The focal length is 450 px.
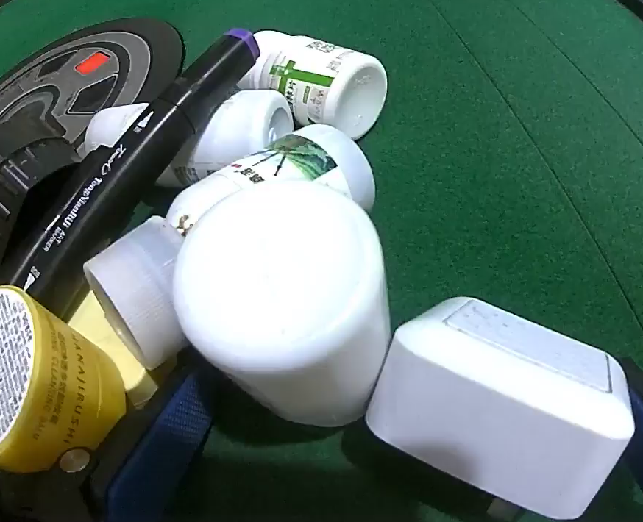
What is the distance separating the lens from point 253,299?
0.074 m

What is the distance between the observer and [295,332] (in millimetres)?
70

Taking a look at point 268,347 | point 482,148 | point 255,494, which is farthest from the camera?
point 482,148

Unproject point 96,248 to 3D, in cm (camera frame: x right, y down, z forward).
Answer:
(-6.9, -0.2, 12.5)

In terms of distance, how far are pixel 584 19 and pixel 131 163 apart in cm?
26.4

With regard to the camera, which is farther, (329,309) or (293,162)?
(293,162)

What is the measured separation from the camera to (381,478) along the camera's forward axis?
4.34 inches

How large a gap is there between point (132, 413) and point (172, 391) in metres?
0.012

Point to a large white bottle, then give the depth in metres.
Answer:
[285,313], 0.072 metres

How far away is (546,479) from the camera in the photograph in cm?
7.3

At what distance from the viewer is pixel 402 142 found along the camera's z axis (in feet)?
0.574

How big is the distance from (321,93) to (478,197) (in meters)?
0.067

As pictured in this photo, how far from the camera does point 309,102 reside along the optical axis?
15.2 centimetres

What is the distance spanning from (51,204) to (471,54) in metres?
0.202

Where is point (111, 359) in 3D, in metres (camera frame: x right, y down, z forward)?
(-0.060, 0.028, 0.115)

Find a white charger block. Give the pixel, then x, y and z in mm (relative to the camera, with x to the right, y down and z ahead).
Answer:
(505, 417), at (33, 30, 77)

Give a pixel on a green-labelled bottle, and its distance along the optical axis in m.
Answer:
[335, 86], 0.148 m

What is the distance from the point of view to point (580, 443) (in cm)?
6.9

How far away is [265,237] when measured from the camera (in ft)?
0.258

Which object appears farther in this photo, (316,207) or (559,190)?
(559,190)
